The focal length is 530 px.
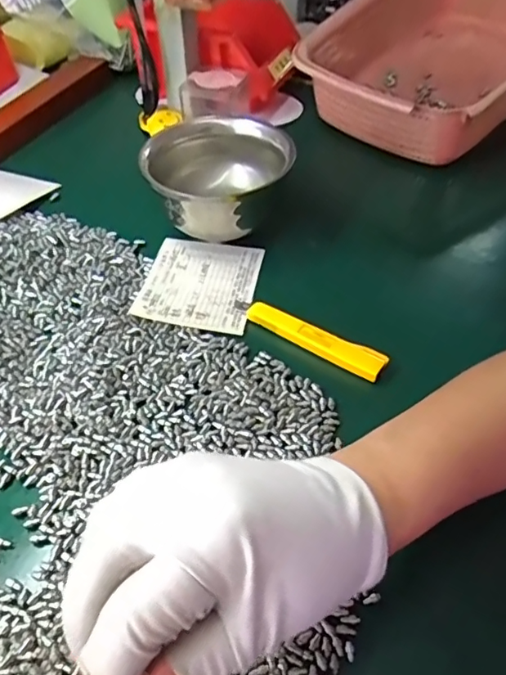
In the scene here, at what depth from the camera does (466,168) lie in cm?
58.2

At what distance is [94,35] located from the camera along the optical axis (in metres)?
0.72

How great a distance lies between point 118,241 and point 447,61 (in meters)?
0.54

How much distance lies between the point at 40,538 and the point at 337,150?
20.37 inches

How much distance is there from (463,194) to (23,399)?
47.3cm

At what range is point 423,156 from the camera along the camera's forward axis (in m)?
0.57

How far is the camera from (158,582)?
6.09 inches

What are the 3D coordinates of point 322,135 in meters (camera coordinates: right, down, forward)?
(0.077, -0.217, 0.643)

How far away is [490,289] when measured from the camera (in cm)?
47.3

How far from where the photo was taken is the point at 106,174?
2.541 feet

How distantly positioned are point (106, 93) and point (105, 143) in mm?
57

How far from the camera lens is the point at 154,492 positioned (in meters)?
0.19

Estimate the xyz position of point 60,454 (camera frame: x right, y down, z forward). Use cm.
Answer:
(-12.5, 7.7, 33.5)

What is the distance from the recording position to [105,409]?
1.167 feet

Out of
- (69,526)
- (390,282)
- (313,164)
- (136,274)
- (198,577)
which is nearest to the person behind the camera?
(198,577)

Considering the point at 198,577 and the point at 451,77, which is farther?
the point at 451,77

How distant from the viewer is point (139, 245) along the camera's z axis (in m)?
0.49

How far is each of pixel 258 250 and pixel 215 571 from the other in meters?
0.35

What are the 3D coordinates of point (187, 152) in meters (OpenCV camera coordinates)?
(-0.056, -0.151, 0.487)

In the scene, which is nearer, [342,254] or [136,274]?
[136,274]

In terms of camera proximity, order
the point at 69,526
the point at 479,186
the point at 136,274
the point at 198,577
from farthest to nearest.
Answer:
1. the point at 479,186
2. the point at 136,274
3. the point at 69,526
4. the point at 198,577

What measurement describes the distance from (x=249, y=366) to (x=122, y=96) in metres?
0.50

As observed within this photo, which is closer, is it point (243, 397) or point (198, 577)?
point (198, 577)
